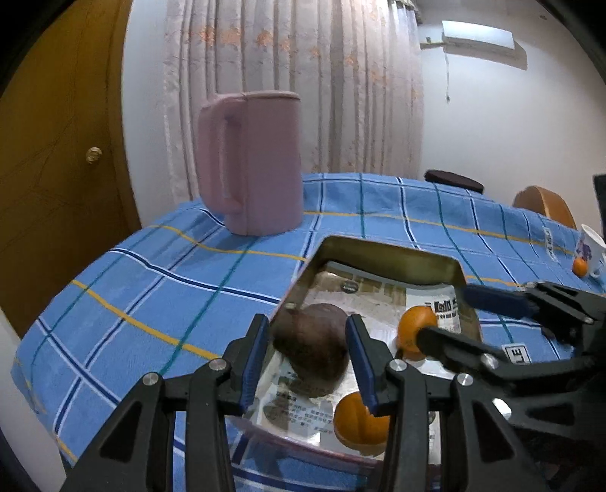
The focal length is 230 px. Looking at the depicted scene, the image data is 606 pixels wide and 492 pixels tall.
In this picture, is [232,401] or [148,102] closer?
[232,401]

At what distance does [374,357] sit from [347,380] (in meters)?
0.085

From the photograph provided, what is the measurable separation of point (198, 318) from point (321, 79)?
1348 mm

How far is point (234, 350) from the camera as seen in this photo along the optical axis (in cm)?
8.8

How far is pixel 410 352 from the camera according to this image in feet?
0.527

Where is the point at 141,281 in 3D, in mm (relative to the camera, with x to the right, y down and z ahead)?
(-191, 24, 223)

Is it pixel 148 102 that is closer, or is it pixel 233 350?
pixel 233 350

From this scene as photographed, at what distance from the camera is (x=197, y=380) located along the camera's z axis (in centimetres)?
6.6

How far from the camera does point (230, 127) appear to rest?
0.265 metres

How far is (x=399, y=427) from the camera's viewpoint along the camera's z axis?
4.9cm

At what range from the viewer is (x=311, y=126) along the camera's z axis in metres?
1.112

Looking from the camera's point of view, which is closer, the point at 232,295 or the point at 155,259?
the point at 232,295

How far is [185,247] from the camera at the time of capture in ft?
0.966

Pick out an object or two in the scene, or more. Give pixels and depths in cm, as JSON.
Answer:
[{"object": "knobbly purple-brown sweet potato", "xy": [312, 348], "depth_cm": 11.0}]

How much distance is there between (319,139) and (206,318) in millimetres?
1251

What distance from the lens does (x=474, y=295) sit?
13.4cm

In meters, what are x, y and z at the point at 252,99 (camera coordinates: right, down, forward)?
(-0.068, -0.209, 0.242)

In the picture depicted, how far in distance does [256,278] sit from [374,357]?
0.193m
